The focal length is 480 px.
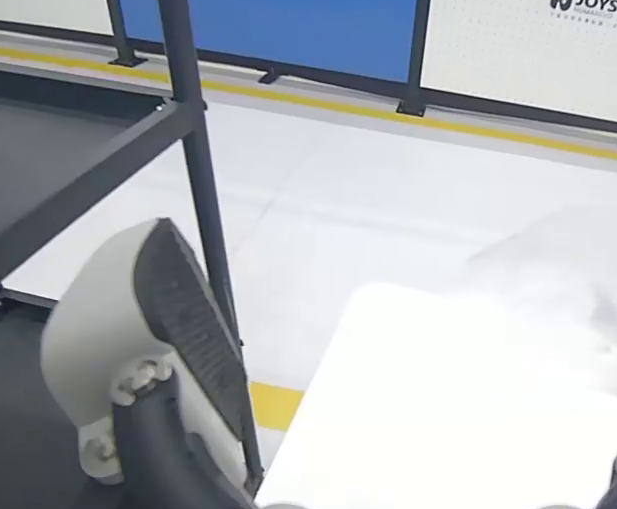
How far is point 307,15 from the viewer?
2147 mm

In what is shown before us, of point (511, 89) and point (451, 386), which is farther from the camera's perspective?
point (511, 89)

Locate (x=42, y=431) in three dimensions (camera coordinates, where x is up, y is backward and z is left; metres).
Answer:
(-0.202, -0.618, 0.301)

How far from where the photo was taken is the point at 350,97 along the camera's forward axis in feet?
7.761

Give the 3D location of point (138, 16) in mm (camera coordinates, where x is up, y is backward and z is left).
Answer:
(1103, -2350, 786)

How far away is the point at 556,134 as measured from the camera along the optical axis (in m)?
2.108

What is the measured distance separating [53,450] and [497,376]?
0.500 m

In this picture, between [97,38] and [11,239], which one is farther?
[97,38]

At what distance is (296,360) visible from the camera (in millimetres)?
1166

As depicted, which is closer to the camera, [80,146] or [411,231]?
[80,146]

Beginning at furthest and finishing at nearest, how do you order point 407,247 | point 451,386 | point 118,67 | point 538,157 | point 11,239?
point 118,67
point 538,157
point 407,247
point 451,386
point 11,239

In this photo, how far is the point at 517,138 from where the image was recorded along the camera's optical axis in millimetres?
2050

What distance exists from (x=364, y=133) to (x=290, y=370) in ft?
4.088

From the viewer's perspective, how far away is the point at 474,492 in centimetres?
31.9

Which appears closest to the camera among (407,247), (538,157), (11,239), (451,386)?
(11,239)

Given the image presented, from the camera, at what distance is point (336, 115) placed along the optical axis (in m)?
2.198

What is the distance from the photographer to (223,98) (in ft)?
7.562

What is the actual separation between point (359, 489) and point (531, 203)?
5.193 ft

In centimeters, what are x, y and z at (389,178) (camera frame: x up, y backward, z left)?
(28.8, -178.3, -30.1)

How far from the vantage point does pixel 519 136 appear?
2.066 meters

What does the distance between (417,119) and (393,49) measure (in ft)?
1.097

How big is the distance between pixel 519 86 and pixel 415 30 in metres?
0.544

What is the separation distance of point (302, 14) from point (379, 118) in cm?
57.5
